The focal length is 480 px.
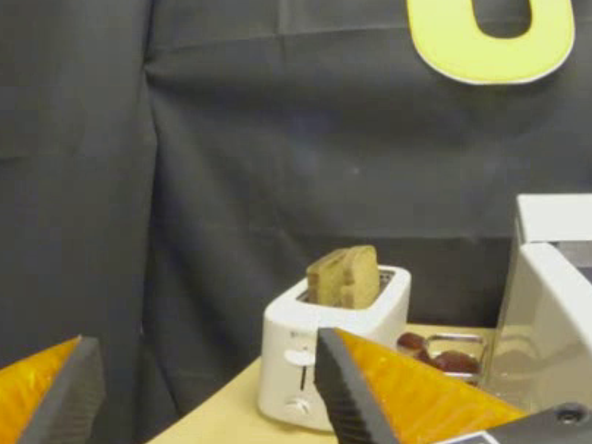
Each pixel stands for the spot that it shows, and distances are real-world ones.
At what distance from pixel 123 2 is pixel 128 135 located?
1.030 ft

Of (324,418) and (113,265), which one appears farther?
(113,265)

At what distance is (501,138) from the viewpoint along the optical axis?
0.753 meters

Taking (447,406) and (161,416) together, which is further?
(161,416)

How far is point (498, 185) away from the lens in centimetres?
77.2

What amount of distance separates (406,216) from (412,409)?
743mm

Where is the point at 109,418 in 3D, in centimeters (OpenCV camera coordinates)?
(-35.1, 48.3, 84.5)

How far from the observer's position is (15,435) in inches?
3.25

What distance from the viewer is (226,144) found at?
2.930 feet

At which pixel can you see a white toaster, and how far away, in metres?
[285,336], 0.499 metres

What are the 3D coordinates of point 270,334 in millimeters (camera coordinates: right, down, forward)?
(-24, 144, 512)

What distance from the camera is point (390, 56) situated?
0.773 metres

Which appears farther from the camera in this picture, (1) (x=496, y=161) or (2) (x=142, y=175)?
(2) (x=142, y=175)

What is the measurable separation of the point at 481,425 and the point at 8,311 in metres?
0.742

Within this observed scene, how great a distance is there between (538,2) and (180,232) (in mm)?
858

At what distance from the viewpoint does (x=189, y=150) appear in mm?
901

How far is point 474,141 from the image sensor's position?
76.8 centimetres

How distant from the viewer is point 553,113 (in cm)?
71.6
